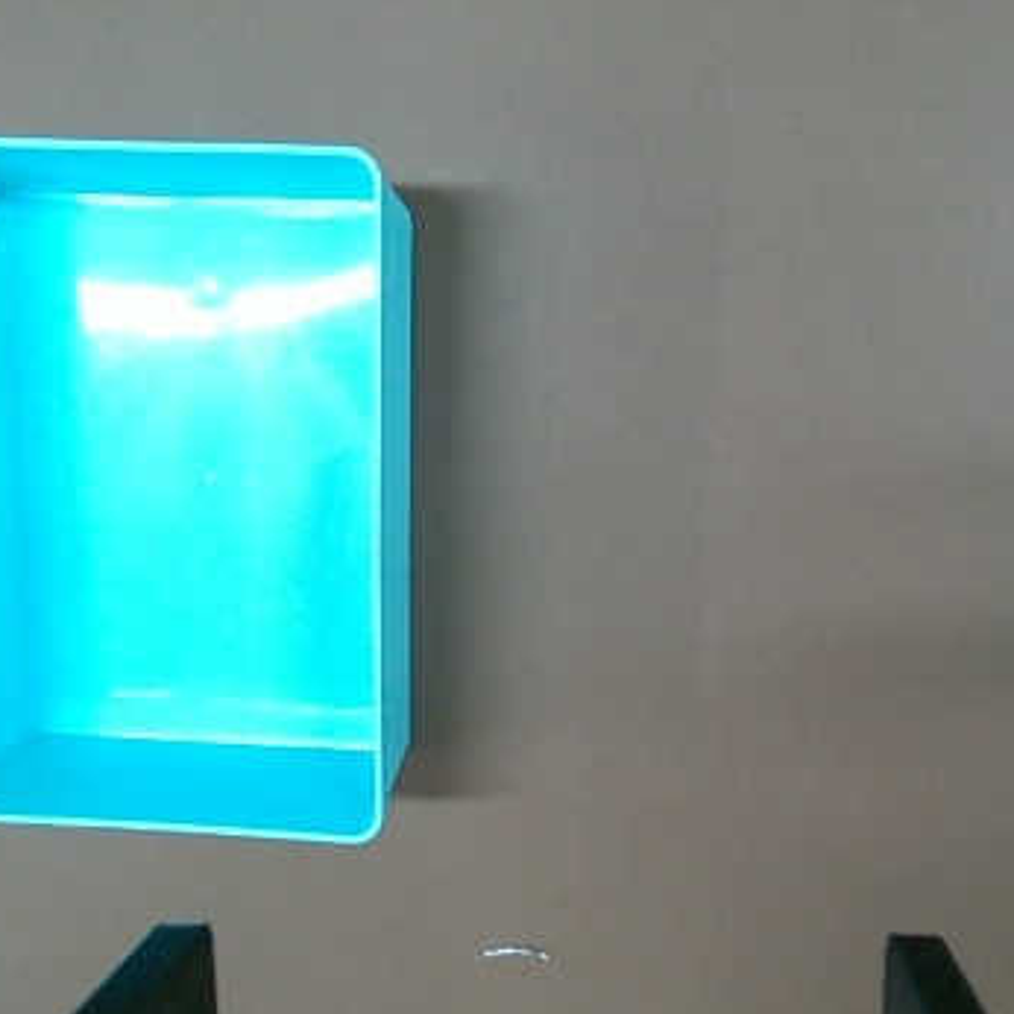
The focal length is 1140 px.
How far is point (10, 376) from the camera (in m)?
0.611
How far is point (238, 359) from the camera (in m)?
0.607
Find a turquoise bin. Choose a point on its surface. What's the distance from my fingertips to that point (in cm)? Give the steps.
Where the fingertips would meet: pixel (553, 998), depth ≈ 16.4 cm
Turquoise bin: pixel (136, 344), depth ≈ 60.7 cm
Forward = object depth − fingertip depth = 60.7 − 16.4 = 44.3 cm
Right of the fingertips ≈ -25.2 cm
Down from the fingertips ≈ -18.3 cm
Straight-line distance = √(forward² + right² + down²) = √(44.3² + (-25.2)² + (-18.3)²) = 54.2 cm
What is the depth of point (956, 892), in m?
0.648
